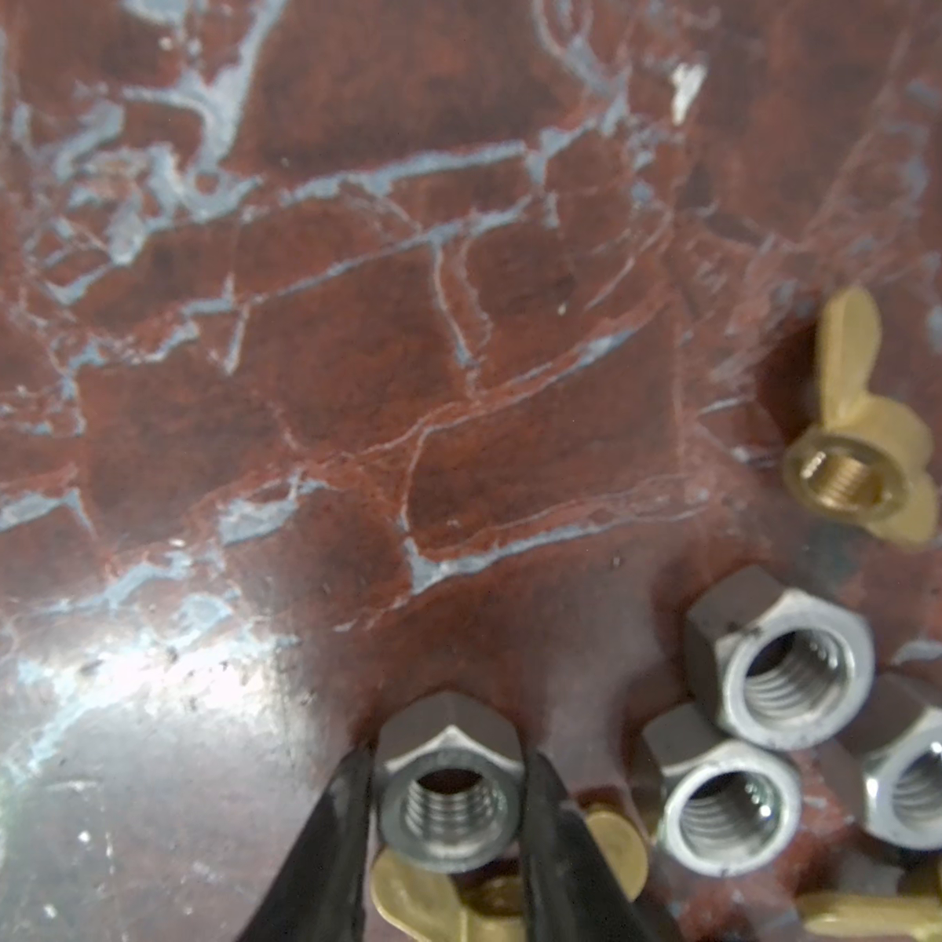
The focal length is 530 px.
Measure the width of the adjacent nut seen at (449, 760) from the image.
A: 0.024 metres B: 0.012 metres
A
How far are the silver nut seen at (789, 659) and the adjacent nut seen at (449, 760) from each other?
A: 0.021 metres B: 0.012 metres C: 0.061 metres D: 0.036 metres
C
